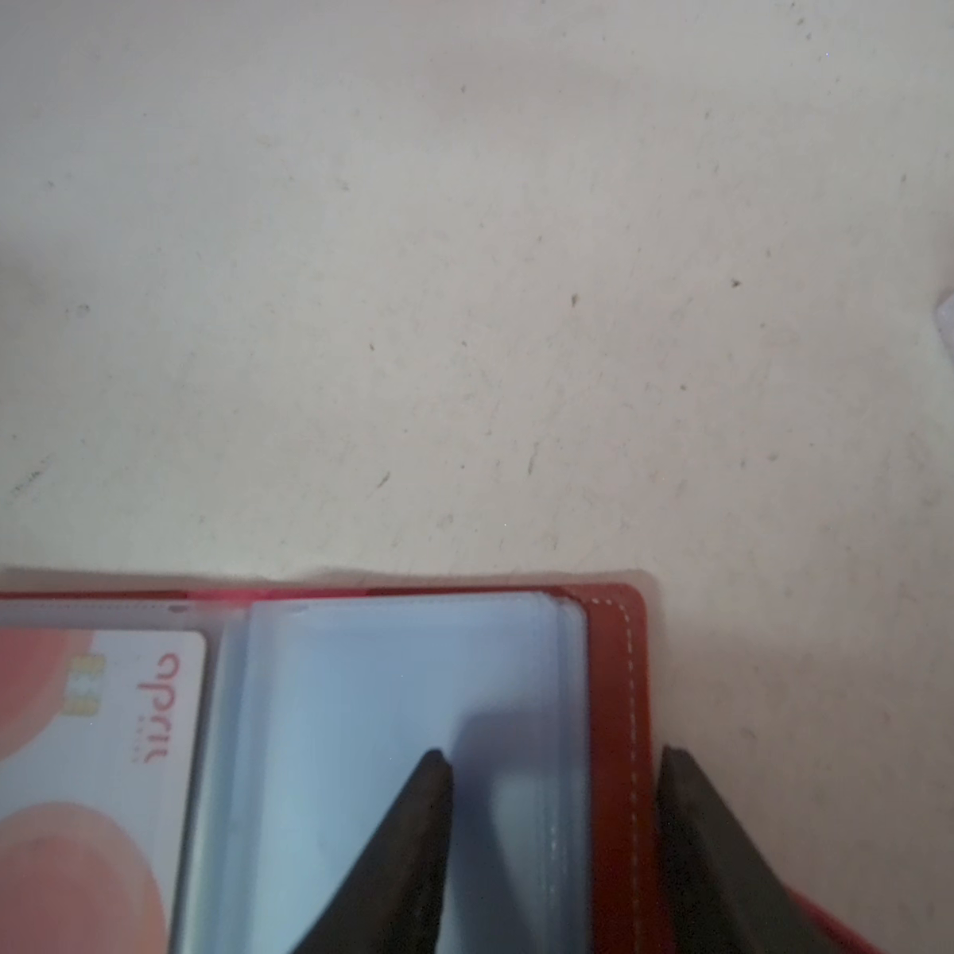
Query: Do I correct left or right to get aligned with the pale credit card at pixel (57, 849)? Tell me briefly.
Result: Relative to my fingers, the pale credit card at pixel (57, 849) is on my left.
